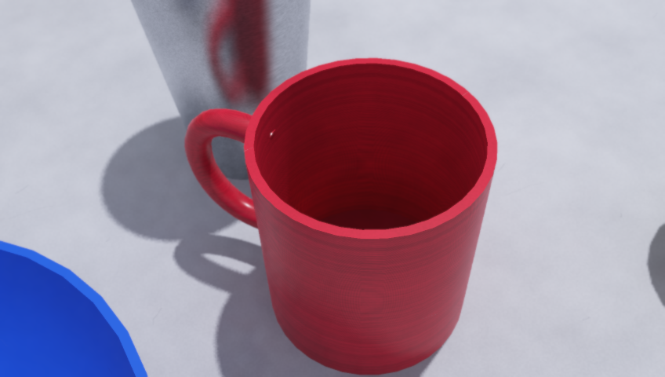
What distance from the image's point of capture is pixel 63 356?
21.9 centimetres

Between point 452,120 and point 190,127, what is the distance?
0.09 m

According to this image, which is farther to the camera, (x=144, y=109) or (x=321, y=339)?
(x=144, y=109)

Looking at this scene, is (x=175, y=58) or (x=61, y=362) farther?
(x=175, y=58)

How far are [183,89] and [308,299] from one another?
0.10m

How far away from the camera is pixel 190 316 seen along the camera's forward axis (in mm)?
262

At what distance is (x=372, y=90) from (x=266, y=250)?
0.07 m

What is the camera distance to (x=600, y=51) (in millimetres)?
363

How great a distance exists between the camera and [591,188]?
300 millimetres

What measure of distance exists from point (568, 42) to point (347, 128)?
18.1 centimetres

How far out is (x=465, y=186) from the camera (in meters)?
0.24

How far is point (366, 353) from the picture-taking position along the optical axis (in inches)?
9.10

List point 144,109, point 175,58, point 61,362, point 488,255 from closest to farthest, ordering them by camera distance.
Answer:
point 61,362
point 175,58
point 488,255
point 144,109

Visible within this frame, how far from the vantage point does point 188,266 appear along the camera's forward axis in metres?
0.28

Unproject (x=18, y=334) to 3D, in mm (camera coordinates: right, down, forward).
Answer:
(-107, 50, 226)

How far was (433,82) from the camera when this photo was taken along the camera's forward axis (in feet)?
0.74

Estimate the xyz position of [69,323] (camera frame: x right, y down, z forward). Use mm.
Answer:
(-85, 44, 214)

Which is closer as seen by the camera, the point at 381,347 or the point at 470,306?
the point at 381,347

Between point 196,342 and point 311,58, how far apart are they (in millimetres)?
176

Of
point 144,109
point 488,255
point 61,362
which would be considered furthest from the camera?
point 144,109

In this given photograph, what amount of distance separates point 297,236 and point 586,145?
18.6 cm

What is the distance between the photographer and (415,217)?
0.927ft

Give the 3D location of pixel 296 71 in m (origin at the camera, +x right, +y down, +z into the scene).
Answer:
(-0.015, -0.048, 0.273)
